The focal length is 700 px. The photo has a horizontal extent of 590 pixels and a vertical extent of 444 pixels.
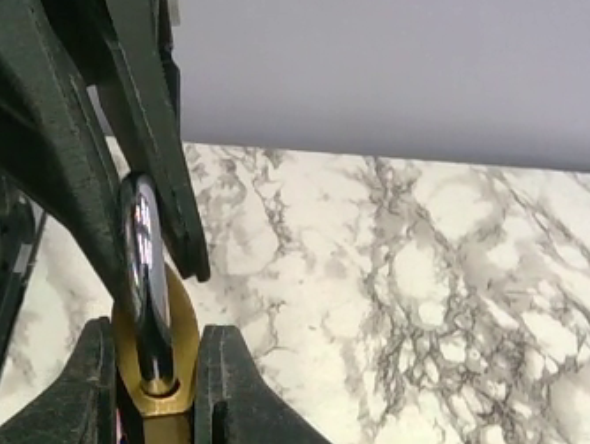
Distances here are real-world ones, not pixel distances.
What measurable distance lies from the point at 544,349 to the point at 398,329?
0.408 feet

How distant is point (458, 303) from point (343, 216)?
14.4 centimetres

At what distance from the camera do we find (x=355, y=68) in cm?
78.7

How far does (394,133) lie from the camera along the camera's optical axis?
843 mm

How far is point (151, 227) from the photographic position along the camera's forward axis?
12.6cm

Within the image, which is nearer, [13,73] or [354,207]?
[13,73]

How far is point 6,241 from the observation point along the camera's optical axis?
591 millimetres

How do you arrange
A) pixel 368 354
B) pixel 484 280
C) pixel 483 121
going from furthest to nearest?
pixel 483 121, pixel 484 280, pixel 368 354

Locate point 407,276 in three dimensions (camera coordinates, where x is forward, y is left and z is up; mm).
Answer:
(658, -101, -51)

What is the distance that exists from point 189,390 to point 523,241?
26.59 inches

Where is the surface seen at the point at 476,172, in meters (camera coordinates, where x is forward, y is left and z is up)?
(0.824, -0.202, 0.055)

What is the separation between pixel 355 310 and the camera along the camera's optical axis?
24.07 inches

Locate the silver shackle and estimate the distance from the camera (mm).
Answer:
(142, 262), 124 mm

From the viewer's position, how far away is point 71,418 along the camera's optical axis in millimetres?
88

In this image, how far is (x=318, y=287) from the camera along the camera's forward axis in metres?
0.626

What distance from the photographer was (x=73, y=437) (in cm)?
8.2

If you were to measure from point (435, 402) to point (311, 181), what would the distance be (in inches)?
11.47

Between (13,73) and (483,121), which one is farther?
(483,121)
